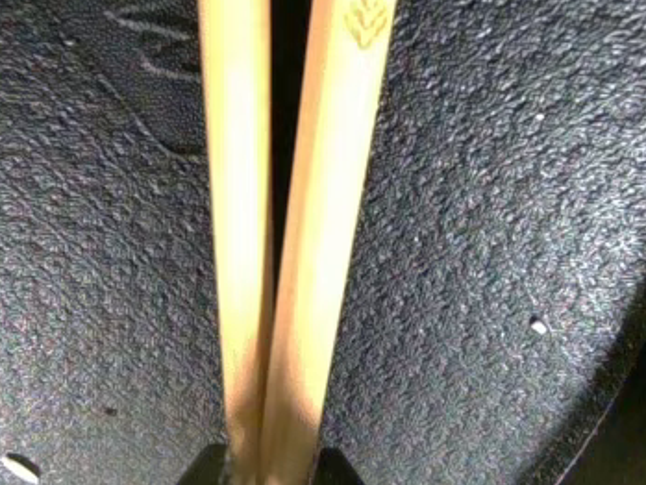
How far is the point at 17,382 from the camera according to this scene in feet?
0.29

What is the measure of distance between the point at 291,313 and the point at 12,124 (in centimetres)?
4.1

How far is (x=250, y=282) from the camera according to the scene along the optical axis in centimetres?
7.3

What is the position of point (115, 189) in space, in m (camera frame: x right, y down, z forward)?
(-0.027, -0.007, 0.075)

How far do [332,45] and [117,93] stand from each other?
2.7cm

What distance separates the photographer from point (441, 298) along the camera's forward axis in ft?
0.28

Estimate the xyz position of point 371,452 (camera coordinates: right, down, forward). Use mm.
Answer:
(8, 35, 101)

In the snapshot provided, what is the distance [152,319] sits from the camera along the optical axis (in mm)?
85

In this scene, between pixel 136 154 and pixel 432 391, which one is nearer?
pixel 136 154

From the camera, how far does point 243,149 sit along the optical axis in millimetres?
67

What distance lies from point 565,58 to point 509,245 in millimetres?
24

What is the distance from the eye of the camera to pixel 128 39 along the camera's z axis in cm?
6.7

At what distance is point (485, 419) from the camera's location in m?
0.10

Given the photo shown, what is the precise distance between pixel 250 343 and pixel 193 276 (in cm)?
1.4

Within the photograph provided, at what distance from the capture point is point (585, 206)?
8.0 centimetres

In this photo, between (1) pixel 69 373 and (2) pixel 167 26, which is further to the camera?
(1) pixel 69 373

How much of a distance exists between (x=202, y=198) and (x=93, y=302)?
24 millimetres

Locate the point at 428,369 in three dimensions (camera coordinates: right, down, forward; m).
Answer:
(0.016, 0.019, 0.092)

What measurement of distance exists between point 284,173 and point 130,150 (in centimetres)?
1.9

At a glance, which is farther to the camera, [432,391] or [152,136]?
[432,391]

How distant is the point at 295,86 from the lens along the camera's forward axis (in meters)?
0.07
